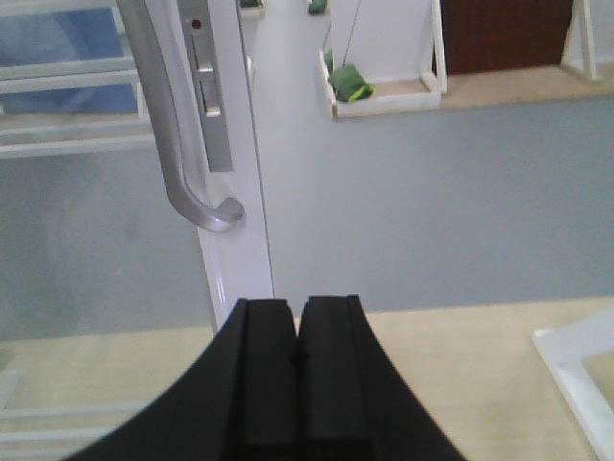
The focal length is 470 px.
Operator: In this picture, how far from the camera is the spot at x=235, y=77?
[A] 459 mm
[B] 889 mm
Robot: [A]
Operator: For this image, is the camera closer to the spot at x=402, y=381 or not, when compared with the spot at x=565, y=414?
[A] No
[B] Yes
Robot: [B]
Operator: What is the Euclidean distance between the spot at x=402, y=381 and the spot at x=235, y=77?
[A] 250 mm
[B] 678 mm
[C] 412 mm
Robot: [C]
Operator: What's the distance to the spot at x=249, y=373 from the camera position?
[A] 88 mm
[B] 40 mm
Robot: [A]
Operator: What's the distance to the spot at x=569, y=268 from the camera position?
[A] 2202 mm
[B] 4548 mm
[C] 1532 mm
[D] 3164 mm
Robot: [C]
